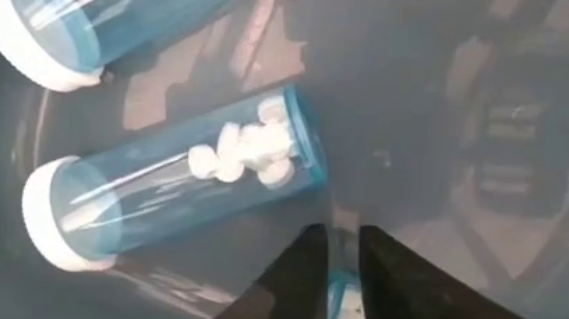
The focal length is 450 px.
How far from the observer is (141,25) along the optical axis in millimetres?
97

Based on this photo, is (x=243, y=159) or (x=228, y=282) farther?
(x=228, y=282)

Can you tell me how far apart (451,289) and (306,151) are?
0.040m

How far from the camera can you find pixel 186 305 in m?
0.126

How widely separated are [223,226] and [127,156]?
0.103ft

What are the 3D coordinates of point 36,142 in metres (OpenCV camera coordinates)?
(-0.061, -0.004, 0.114)

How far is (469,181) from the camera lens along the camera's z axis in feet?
0.354

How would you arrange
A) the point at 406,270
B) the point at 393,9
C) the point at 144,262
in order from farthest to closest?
the point at 144,262
the point at 393,9
the point at 406,270

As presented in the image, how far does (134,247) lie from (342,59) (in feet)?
0.210

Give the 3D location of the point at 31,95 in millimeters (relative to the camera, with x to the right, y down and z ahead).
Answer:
(-61, -15, 111)

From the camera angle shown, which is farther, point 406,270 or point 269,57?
point 269,57

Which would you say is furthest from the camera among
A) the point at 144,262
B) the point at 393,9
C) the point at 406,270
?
the point at 144,262

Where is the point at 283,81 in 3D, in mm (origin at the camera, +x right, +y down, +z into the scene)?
(0, -18, 107)

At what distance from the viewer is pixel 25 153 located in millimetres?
115

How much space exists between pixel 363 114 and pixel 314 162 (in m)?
0.019

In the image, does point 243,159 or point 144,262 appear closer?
point 243,159

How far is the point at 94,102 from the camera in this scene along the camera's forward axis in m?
0.110

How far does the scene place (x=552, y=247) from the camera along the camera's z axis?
0.111m

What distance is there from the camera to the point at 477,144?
105mm

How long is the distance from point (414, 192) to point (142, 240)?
0.215 feet

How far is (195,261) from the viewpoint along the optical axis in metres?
0.123

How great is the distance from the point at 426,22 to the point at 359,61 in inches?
0.66

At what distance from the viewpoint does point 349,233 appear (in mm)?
116
